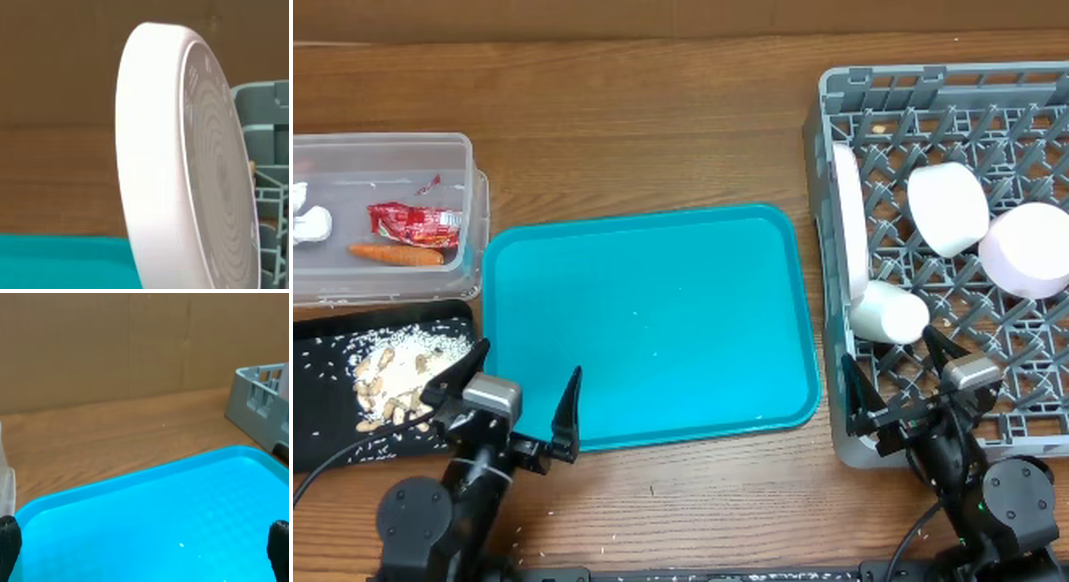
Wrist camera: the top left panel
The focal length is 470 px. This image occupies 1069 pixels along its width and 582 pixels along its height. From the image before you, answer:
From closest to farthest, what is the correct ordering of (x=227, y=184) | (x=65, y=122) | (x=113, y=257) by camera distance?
(x=227, y=184)
(x=113, y=257)
(x=65, y=122)

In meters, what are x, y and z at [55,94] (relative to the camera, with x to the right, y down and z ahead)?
(-0.132, -0.073, 0.689)

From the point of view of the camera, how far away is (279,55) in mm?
580

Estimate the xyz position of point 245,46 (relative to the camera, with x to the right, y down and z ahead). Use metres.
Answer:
(0.118, -0.116, 0.586)

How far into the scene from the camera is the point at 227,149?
266mm

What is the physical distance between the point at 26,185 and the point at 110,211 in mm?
131

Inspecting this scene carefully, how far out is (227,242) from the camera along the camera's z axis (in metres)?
0.23

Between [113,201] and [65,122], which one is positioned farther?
[65,122]

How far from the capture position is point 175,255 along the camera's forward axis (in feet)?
0.59

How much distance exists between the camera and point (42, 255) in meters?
0.41

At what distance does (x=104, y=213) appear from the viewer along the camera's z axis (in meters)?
0.47

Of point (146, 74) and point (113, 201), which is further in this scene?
point (113, 201)

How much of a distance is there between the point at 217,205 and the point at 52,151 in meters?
0.44

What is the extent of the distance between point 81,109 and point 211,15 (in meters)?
0.23

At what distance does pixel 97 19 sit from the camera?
62.3 cm

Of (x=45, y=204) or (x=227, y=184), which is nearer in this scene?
(x=227, y=184)

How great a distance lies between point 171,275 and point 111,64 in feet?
1.62

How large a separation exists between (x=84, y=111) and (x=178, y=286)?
1.724ft

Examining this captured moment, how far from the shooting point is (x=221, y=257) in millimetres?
215

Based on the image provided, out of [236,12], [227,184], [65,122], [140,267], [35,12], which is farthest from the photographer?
[65,122]

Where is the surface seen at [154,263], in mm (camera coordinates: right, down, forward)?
(3, 46, 180)

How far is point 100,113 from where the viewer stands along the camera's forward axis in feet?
2.24

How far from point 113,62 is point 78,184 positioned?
0.19 metres
